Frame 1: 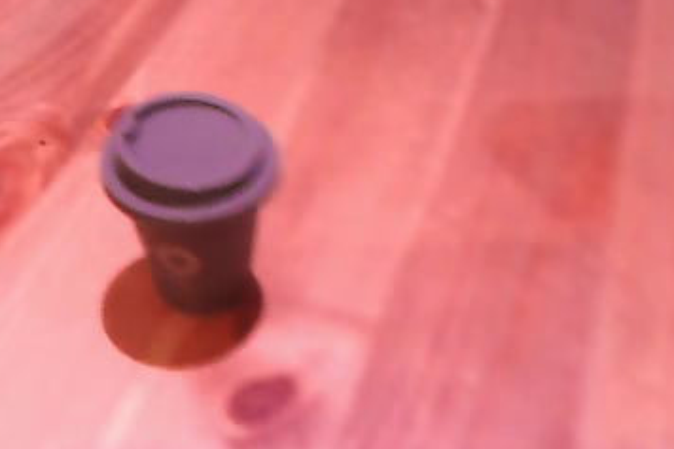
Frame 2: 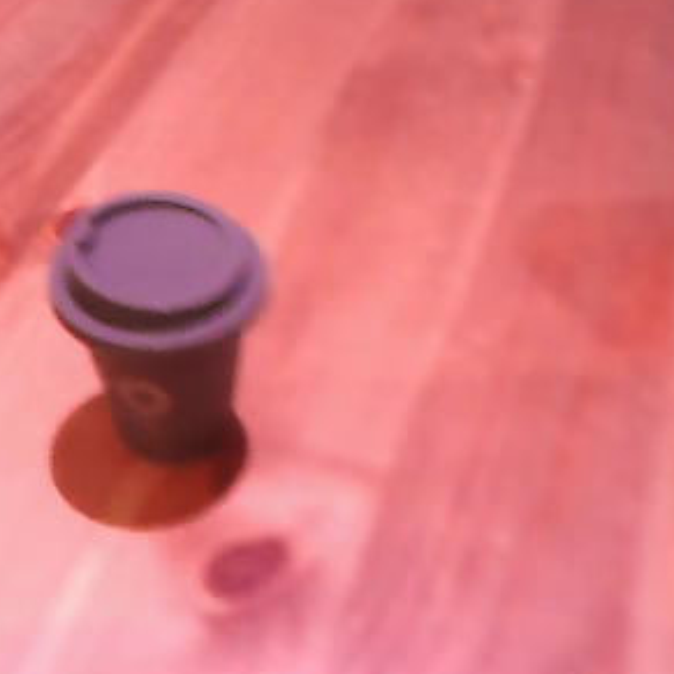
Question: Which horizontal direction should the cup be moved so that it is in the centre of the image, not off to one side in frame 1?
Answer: right

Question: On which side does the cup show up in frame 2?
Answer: left

